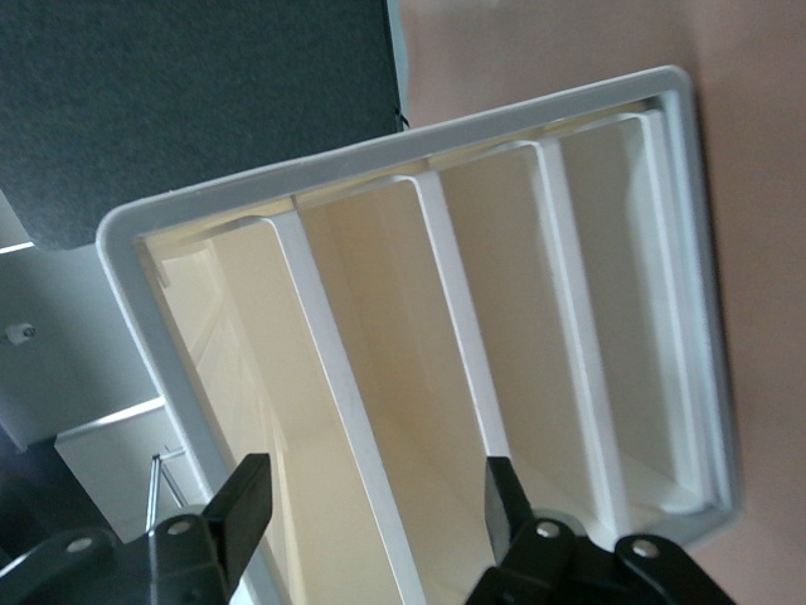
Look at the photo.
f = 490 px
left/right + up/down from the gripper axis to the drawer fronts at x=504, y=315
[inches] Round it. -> Right: 3 inches, up: 2 inches
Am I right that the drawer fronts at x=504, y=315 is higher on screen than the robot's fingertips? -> Yes
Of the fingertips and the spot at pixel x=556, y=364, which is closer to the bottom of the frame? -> The fingertips
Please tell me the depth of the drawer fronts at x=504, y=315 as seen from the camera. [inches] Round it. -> Approximately 12 inches
